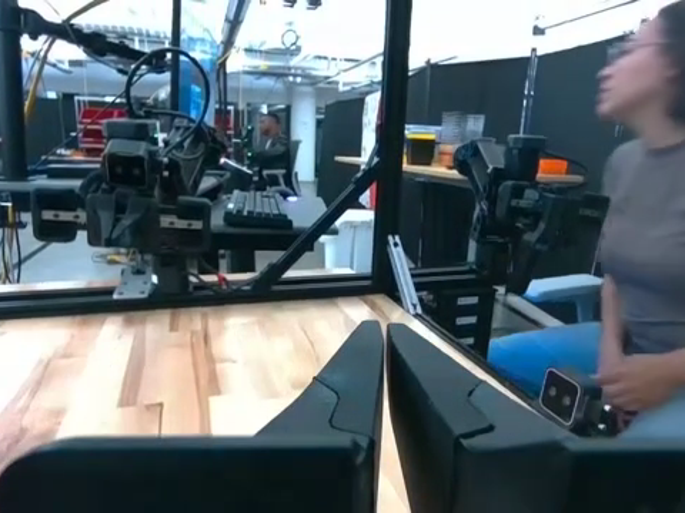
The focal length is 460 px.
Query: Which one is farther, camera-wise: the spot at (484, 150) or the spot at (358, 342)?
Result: the spot at (484, 150)
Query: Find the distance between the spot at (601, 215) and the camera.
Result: 80.3 cm
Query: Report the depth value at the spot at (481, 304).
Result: 99.5 cm
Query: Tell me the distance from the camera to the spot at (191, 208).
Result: 54.0 cm
